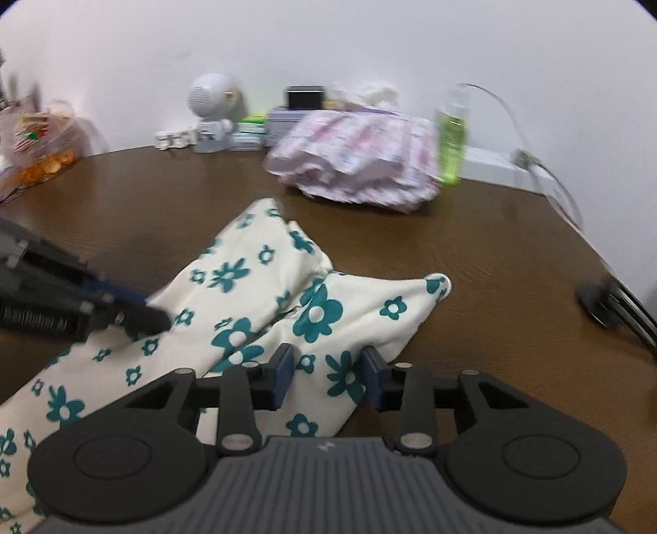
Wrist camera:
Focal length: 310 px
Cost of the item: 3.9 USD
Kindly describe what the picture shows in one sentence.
A black gripper in the foreground and another at the left are at a white cloth with teal flowers on a dark wooden surface, with assorted items along a white wall behind it.
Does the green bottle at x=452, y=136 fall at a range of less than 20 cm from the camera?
no
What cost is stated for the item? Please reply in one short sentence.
The stated cost is 3.9 USD.
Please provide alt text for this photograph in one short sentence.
Robotic grippers handle a patterned cloth on a brown tabletop.
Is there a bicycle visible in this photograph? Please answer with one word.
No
